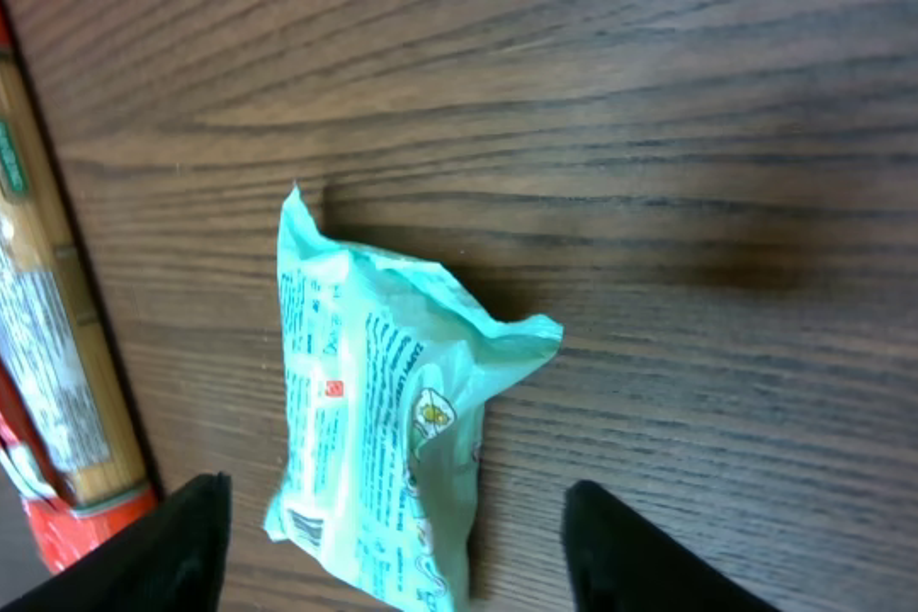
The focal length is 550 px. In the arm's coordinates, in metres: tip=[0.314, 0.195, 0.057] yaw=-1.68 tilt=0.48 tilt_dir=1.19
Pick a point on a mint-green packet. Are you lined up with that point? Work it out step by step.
Mint-green packet: at (400, 354)
Where the gripper would land: (461, 425)
Offset right in the picture ≈ -0.016 m
Offset up in the picture ≈ 0.013 m
Picture right, in the arm's axes = (cos(yaw), sin(yaw)) = (cos(-1.68), sin(-1.68)) = (-0.109, -0.994)
Picture up, in the arm's axes = (-sin(yaw), cos(yaw)) = (0.994, -0.109)
Move = offset right × picture right + offset up × picture up = -0.016 × (-0.109, -0.994) + 0.013 × (0.994, -0.109) = (0.015, 0.014) m
New position = tip + move = (0.314, 0.195) + (0.015, 0.014) = (0.329, 0.209) m
Distance to move = √(0.015² + 0.014²) = 0.021 m
Lined up (within 0.02 m)? 0.021 ≥ 0.02, so no
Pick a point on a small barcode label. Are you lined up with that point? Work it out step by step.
Small barcode label: at (306, 526)
Where the gripper would land: (461, 425)
Offset right in the picture ≈ -0.054 m
Offset up in the picture ≈ -0.057 m
Picture right, in the arm's axes = (cos(yaw), sin(yaw)) = (cos(-1.68), sin(-1.68)) = (-0.109, -0.994)
Picture up, in the arm's axes = (-sin(yaw), cos(yaw)) = (0.994, -0.109)
Move = offset right × picture right + offset up × picture up = -0.054 × (-0.109, -0.994) + (-0.057) × (0.994, -0.109) = (-0.051, 0.060) m
New position = tip + move = (0.314, 0.195) + (-0.051, 0.060) = (0.263, 0.255) m
Distance to move = √((-0.051)² + 0.060²) = 0.079 m
Lined up (within 0.02 m)? 0.079 ≥ 0.02, so no
